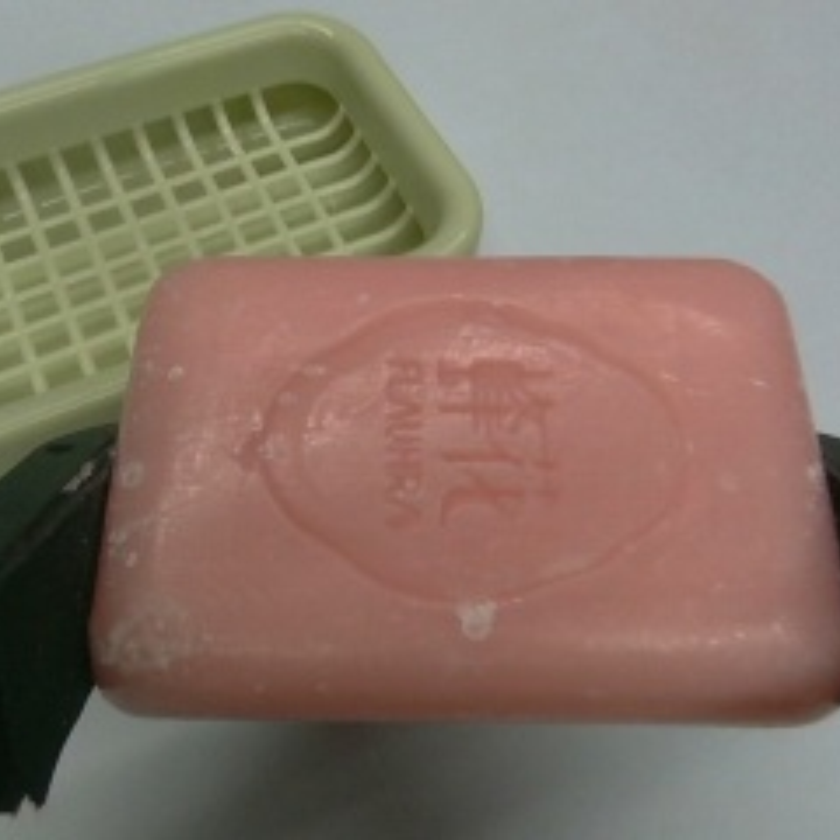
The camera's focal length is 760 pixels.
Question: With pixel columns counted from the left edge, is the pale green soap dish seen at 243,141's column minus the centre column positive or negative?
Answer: negative

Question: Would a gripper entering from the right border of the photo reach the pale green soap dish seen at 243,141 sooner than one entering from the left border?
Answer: no

